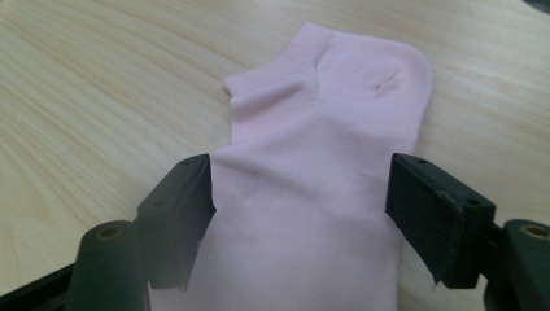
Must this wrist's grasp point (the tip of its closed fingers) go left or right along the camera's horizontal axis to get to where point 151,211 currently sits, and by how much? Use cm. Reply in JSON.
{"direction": "left", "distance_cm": 3.7}

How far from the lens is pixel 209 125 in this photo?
0.14m

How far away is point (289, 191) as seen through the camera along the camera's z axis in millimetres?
120

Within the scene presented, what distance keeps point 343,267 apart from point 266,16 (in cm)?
14.7

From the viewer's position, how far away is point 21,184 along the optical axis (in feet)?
0.42

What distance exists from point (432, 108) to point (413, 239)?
8.1 cm

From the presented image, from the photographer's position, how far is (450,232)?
6.7 centimetres

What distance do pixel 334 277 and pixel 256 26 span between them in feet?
0.47

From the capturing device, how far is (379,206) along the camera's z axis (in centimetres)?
11.5

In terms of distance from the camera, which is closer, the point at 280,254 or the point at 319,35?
the point at 280,254

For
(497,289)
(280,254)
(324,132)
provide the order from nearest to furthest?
1. (497,289)
2. (280,254)
3. (324,132)

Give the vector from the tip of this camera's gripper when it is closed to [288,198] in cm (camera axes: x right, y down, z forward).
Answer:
(-0.3, 1.2, 0.6)

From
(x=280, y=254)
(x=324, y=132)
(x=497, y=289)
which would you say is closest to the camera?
(x=497, y=289)

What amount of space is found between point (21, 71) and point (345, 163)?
0.19 meters

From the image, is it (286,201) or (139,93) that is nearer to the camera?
(286,201)

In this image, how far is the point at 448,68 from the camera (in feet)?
0.48

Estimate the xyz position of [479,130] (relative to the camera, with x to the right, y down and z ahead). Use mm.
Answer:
(94, -11, 129)

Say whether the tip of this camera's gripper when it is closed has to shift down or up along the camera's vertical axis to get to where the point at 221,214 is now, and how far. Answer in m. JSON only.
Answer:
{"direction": "down", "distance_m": 0.018}

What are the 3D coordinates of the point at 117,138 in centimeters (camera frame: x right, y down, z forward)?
(-7.7, -0.8, 13.7)

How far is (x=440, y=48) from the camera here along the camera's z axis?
0.500 ft

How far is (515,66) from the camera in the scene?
0.474 feet

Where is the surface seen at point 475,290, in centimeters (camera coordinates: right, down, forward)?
(6.6, 4.4, 9.1)

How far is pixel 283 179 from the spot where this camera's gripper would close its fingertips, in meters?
0.01

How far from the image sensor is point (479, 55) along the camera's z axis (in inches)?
5.88

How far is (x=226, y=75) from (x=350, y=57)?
0.224 feet

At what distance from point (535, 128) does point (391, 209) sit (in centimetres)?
8.5

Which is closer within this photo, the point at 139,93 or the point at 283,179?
the point at 283,179
